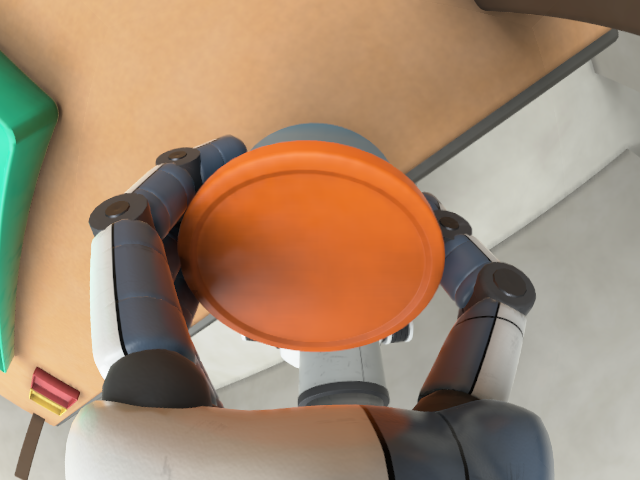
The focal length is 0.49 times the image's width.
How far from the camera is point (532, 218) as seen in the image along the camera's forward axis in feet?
3.965

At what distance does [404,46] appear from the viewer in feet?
0.465

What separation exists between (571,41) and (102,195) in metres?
0.342

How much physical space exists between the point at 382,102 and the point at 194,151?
11.1 centimetres

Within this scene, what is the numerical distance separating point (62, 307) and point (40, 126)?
0.251 metres

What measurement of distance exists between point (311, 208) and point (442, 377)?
0.058 m

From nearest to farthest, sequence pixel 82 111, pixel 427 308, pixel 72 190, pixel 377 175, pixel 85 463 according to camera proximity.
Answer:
pixel 85 463, pixel 377 175, pixel 82 111, pixel 72 190, pixel 427 308

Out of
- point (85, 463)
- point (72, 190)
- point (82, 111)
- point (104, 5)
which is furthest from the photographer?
point (72, 190)

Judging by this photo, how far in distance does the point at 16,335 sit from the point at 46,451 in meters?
1.732

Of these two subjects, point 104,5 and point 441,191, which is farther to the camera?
point 441,191

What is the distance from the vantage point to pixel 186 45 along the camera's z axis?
13.7cm

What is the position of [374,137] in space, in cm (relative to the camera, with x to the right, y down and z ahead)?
(3.2, -6.0, 17.6)

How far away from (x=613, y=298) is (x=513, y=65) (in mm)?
1168

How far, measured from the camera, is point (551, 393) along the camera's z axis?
0.771m

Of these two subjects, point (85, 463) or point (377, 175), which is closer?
point (85, 463)

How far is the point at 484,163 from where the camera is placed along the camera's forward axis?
1.043 metres

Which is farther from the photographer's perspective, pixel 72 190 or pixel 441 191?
pixel 441 191

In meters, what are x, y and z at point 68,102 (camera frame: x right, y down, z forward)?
(-0.165, -0.090, 0.146)

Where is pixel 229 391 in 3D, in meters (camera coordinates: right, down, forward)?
(-0.665, 1.112, 2.059)

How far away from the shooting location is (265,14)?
13.0 cm

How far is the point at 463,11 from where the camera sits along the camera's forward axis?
0.414 ft

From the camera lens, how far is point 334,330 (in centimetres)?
12.7

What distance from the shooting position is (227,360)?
6.152ft
